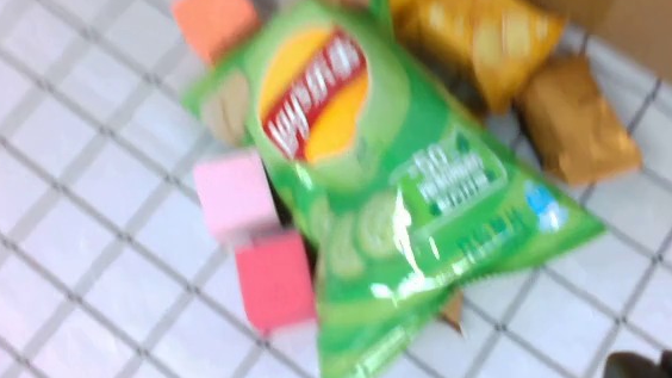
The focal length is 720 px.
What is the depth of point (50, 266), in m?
0.405
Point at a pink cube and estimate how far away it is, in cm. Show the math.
Position in the image: (231, 184)
Edge pixels: (223, 158), (248, 236)
Size in pixels = √((248 - 223)² + (236 - 158)²) = 82 px
True size ≈ 4.4 cm
Depth = focal length × true size / size in pixels = 720 × 4.4 / 82 = 38.6 cm
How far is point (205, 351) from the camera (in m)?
0.388
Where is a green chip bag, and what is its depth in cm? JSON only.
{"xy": [414, 205], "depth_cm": 32.6}
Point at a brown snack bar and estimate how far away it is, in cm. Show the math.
Position in the image: (584, 146)
Edge pixels: (539, 70), (603, 178)
Size in pixels = √((603 - 539)² + (178 - 70)²) = 126 px
True size ≈ 7.3 cm
Depth = focal length × true size / size in pixels = 720 × 7.3 / 126 = 41.7 cm
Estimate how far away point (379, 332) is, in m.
0.327
